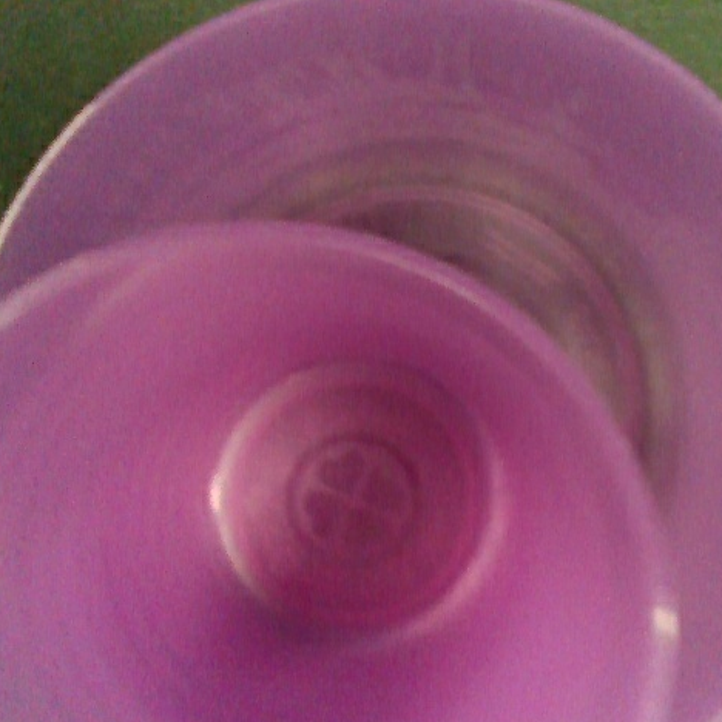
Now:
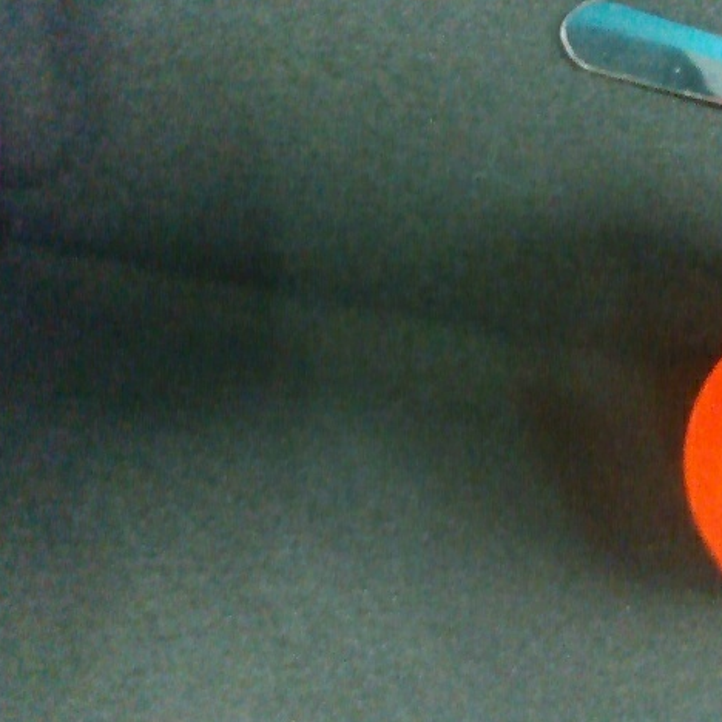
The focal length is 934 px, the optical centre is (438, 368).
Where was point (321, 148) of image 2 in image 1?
out of view
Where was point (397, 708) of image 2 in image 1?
out of view
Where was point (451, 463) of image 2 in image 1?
out of view
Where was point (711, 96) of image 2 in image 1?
out of view
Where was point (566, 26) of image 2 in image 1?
out of view
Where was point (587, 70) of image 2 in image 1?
out of view
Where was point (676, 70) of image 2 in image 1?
out of view
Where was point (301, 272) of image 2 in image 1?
out of view
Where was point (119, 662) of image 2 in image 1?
out of view
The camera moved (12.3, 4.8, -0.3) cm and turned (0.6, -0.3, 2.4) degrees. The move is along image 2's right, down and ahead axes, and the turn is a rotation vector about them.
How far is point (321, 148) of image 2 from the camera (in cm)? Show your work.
In image 1: out of view, so can't triangulate
Depth ≈ 17.5 cm
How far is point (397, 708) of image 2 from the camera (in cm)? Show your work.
In image 1: out of view, so can't triangulate
Depth ≈ 17.3 cm
